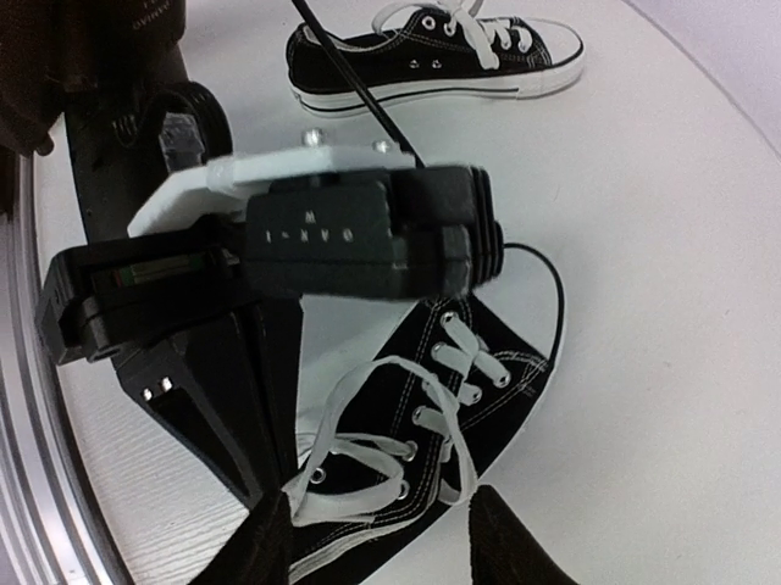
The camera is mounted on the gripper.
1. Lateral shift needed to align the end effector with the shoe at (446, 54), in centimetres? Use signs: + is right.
4.5
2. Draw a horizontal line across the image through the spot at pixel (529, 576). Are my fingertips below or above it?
above
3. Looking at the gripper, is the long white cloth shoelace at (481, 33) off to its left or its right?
right
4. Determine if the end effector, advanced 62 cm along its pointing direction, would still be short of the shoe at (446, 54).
no
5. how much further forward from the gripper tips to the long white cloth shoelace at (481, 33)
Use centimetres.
22.7
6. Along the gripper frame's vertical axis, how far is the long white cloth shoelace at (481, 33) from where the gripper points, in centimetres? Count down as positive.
-13.6
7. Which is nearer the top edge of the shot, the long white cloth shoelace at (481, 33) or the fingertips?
the long white cloth shoelace at (481, 33)
